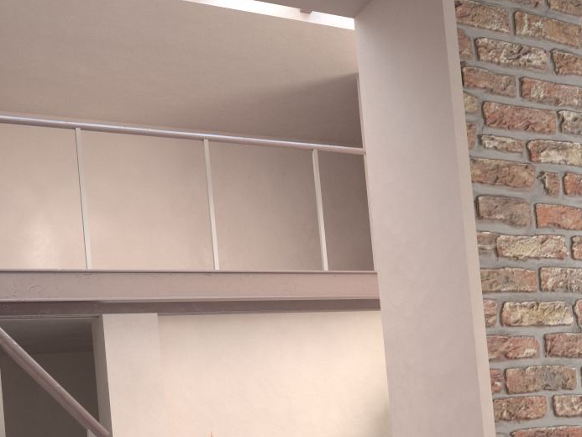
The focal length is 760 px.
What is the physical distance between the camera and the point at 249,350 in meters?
6.13

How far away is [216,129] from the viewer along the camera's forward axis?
337 inches

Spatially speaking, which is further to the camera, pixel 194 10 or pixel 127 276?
pixel 194 10

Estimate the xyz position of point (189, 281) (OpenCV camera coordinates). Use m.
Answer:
(-0.70, 0.44, 5.33)

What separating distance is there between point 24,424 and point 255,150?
12.4 ft

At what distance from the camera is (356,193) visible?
360 inches

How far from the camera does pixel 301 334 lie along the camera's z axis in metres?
6.36

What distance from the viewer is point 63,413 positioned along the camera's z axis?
7672 mm

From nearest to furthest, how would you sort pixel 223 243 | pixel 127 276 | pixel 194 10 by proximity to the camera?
pixel 127 276 < pixel 194 10 < pixel 223 243

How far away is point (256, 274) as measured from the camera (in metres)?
5.56

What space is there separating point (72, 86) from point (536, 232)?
615 cm

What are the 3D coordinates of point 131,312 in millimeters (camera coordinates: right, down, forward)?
(-1206, 704, 5811)

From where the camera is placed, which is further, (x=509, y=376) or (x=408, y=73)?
(x=408, y=73)

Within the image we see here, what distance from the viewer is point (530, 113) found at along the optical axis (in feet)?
6.26

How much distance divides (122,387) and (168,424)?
1.66 ft

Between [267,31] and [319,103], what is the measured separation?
61.9 inches

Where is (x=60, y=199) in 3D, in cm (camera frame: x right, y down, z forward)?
(-221, -15, 770)

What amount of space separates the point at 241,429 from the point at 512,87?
4568 millimetres

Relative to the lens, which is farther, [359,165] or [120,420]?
[359,165]

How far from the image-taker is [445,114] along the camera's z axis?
183 centimetres

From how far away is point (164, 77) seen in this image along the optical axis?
287 inches

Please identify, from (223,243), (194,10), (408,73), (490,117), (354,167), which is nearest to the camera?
(490,117)

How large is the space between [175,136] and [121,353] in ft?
5.16
